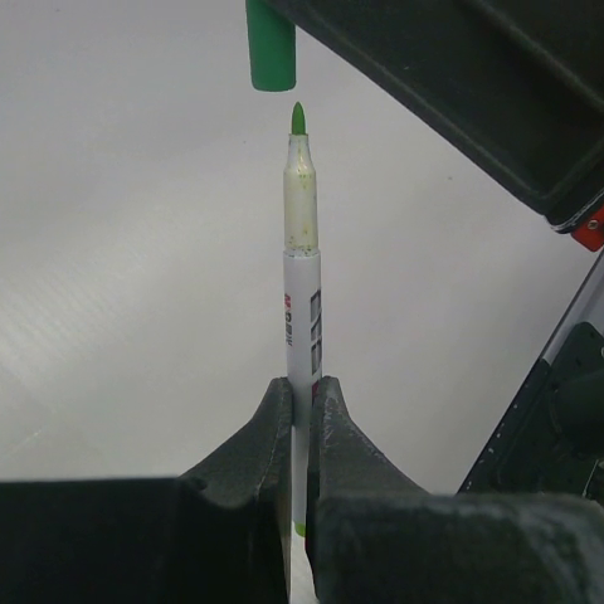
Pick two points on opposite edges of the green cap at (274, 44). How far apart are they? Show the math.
Real span: about 1.0 cm
Opposite edges: (250, 47), (295, 43)
Span in the image = sqrt((295 - 250)^2 + (47 - 43)^2) = 45 px
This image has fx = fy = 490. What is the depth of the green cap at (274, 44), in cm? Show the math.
Depth = focal length * real span / span in the image = 490 * 1.0 / 45 = 10.9 cm
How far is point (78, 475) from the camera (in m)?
0.255
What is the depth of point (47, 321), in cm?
27.7
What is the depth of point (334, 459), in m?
0.085
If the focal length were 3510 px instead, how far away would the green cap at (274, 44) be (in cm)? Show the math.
Depth = focal length * real span / span in the image = 3510 * 1.0 / 45 = 78.0 cm
